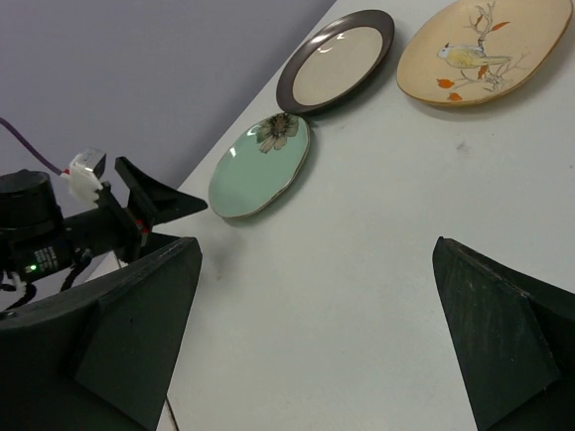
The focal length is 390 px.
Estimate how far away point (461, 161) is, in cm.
41.4
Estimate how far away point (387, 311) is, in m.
0.368
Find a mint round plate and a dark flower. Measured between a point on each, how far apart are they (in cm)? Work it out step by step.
Mint round plate: at (263, 162), depth ≈ 62.7 cm
Dark flower: at (276, 128), depth ≈ 64.2 cm
Gap across the image ≈ 6.0 cm
Depth gap = 64.2 - 62.7 = 1.5 cm
Straight-line distance = √(gap across the image² + depth gap²) = √(6.0² + 1.5²) = 6.2 cm
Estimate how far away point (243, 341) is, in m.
0.448
